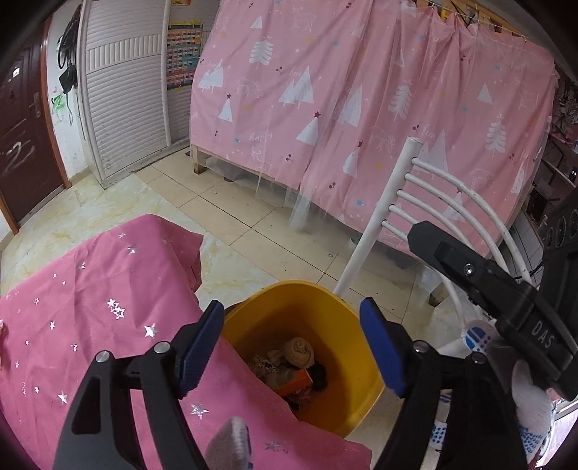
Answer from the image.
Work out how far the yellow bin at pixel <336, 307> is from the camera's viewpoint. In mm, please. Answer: ~328 mm.
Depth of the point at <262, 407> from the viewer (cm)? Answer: ~13.1 cm.
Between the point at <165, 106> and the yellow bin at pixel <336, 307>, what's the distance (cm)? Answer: ~209.4 cm.
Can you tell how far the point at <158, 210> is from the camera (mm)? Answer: ~1291 mm.
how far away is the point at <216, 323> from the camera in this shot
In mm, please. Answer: ~100 mm.
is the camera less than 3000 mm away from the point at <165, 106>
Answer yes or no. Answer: Yes.
